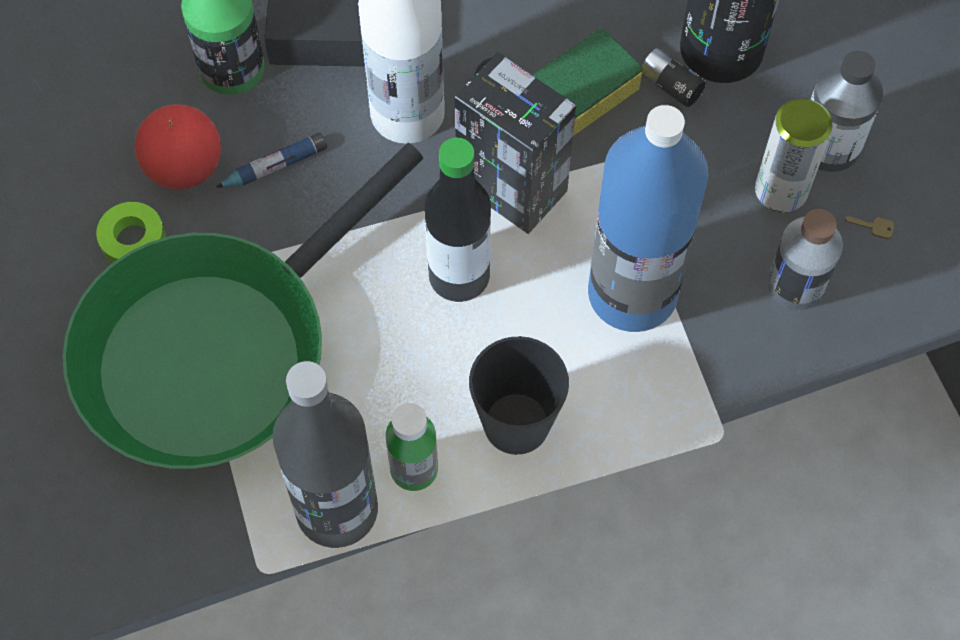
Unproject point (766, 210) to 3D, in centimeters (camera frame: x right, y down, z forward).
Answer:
(28.5, -10.9, 165.8)

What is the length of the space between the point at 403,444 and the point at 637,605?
0.780 m

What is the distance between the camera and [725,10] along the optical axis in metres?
1.611

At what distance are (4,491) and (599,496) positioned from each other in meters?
0.891

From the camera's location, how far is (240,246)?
5.233ft

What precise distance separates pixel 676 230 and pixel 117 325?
55.1cm

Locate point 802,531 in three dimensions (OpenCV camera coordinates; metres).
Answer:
(0.420, 0.276, 2.172)

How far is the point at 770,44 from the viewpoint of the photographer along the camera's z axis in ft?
5.714

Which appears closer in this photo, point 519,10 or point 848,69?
point 848,69

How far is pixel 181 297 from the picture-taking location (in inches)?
63.46

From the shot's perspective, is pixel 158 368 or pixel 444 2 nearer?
pixel 158 368

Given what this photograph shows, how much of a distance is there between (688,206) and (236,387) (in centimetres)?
46.9

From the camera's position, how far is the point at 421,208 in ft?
5.442

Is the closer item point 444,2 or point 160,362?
point 160,362

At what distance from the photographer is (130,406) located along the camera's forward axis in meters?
1.564

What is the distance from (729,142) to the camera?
1691mm

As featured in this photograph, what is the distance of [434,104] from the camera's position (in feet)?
5.410
